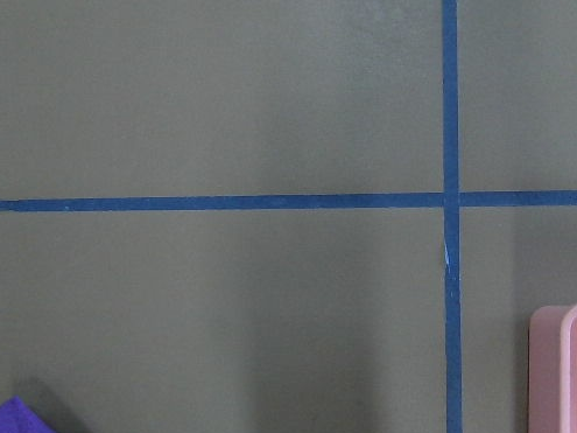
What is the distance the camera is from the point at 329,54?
1.284ft

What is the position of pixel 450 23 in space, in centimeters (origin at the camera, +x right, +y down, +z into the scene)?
(11.3, -13.4, 37.6)

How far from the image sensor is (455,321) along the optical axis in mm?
358

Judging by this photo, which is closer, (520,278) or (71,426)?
(520,278)

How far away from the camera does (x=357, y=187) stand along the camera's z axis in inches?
14.92

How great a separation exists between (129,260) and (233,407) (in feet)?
0.436

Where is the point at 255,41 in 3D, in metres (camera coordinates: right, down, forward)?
(-0.024, -0.130, 0.403)

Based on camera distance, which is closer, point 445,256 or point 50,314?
point 445,256

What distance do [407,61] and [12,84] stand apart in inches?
12.35

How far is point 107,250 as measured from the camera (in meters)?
0.413

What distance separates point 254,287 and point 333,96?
149mm

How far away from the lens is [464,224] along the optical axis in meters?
0.362

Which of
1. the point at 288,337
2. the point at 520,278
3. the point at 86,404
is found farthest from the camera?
the point at 86,404

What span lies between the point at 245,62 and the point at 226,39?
0.079 ft

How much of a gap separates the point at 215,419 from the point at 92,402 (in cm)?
9.6

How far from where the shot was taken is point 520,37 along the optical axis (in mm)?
365

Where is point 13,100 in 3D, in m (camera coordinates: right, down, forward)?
(-0.222, -0.093, 0.441)

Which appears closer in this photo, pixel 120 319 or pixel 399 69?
pixel 399 69

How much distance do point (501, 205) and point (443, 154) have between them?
5.2 centimetres

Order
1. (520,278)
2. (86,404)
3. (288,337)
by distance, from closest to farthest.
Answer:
(520,278)
(288,337)
(86,404)

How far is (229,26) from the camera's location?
0.409 metres

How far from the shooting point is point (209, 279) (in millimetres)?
395

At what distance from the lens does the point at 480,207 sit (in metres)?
0.361
